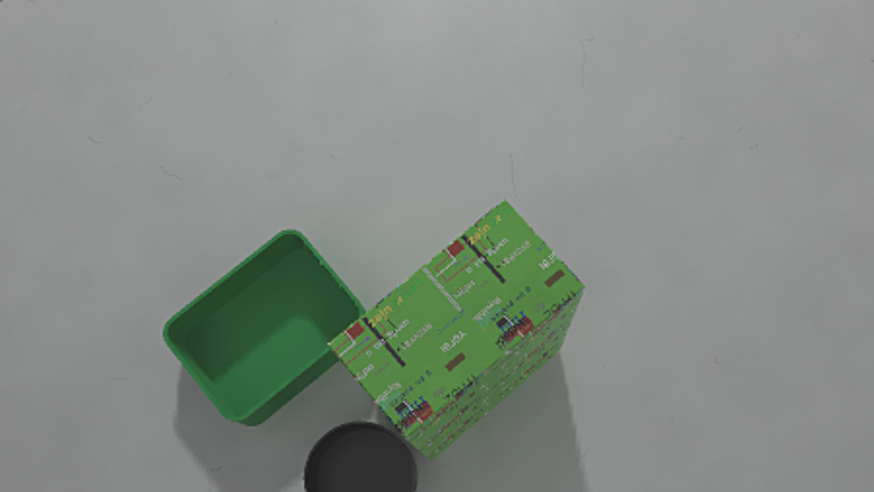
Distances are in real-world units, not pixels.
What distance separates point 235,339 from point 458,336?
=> ~21.8 cm
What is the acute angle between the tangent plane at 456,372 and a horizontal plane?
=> ~0 degrees
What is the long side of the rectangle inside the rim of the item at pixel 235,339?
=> ~9.7 cm
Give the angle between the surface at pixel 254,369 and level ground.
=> ~0 degrees
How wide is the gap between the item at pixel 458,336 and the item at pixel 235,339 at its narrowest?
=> ~3.0 cm
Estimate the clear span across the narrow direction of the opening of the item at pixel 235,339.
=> ~7.1 cm
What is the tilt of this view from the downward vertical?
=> ~17 degrees
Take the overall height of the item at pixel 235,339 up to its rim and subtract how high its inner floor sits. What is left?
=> ~3.2 cm
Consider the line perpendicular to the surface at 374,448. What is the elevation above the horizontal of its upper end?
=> ~90 degrees
